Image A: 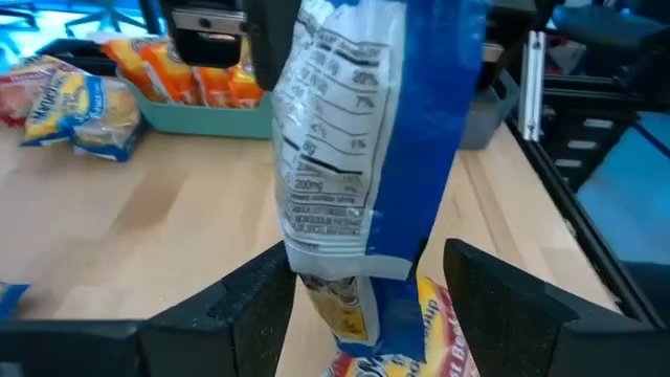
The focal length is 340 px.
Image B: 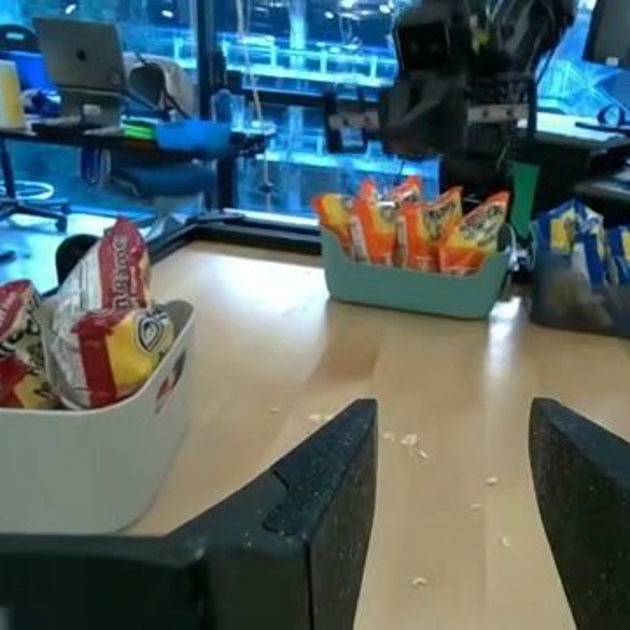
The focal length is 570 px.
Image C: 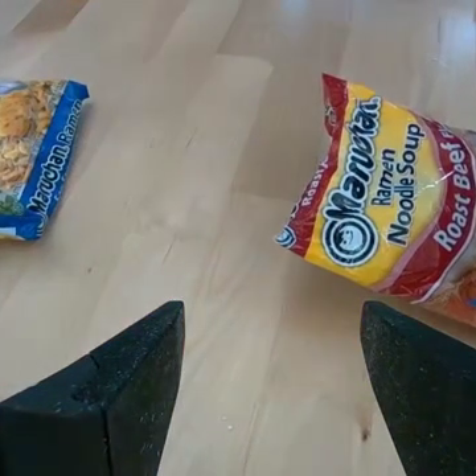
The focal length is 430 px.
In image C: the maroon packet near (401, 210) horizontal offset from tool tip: Right: 6.3 centimetres
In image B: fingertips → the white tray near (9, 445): 24.1 centimetres
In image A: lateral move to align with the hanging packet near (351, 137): Left: 0.7 centimetres
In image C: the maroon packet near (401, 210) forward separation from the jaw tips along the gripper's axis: 8.1 centimetres
